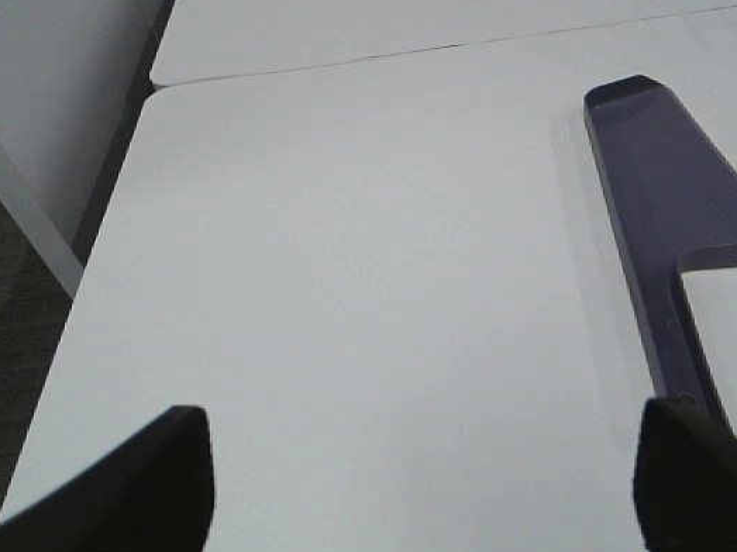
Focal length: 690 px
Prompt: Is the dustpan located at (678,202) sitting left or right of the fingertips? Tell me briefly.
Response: The dustpan located at (678,202) is positioned to the gripper's right.

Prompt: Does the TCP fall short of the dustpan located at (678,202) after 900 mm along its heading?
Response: No.

